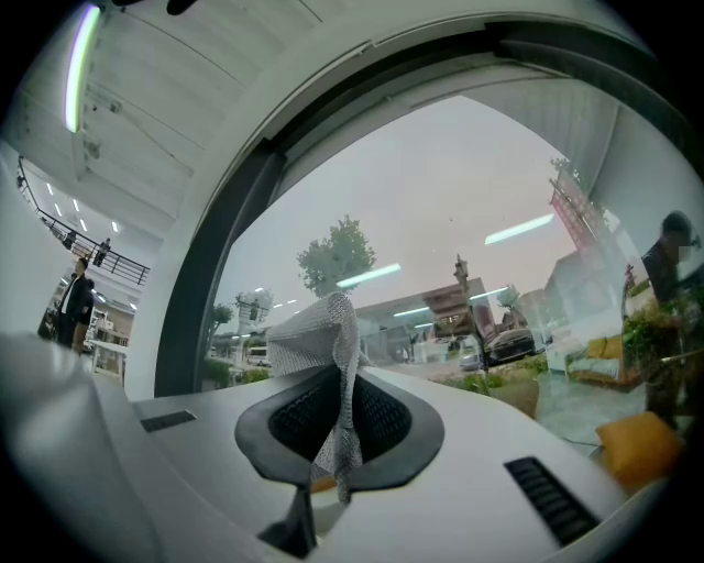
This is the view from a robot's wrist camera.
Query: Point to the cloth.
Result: 326,335
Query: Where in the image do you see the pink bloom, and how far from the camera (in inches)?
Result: This image doesn't seem to have a pink bloom in it.
